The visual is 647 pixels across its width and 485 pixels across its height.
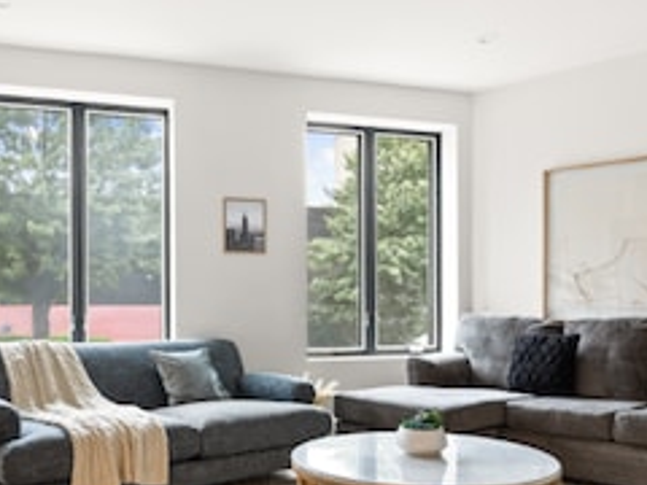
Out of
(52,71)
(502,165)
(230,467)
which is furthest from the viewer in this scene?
(502,165)

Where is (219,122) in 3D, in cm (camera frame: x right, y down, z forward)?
(-74, -82, 570)

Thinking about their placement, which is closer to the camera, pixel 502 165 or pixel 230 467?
pixel 230 467

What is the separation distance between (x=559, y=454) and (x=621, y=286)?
1.48 meters

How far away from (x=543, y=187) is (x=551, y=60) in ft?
2.96

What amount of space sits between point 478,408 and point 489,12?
225 cm

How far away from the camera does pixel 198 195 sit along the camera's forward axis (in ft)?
18.3

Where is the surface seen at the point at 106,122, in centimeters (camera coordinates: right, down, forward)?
(-151, -82, 561)

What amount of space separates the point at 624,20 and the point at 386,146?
2261mm

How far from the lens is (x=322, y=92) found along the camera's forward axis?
6.10 meters

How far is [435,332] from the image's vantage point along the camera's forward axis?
6.67 metres

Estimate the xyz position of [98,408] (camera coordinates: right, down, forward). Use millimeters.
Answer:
(-1190, 879, 4121)

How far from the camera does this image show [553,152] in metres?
6.03

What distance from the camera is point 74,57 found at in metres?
5.28

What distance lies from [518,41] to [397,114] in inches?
52.9

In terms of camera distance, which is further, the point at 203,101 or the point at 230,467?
the point at 203,101

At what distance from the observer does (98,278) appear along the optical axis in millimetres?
5458

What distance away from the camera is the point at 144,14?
457cm

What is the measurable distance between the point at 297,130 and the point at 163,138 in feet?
3.22

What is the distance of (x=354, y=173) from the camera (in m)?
6.57

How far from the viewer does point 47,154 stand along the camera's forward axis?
5.41 meters

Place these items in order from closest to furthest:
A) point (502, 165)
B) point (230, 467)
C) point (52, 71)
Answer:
point (230, 467)
point (52, 71)
point (502, 165)
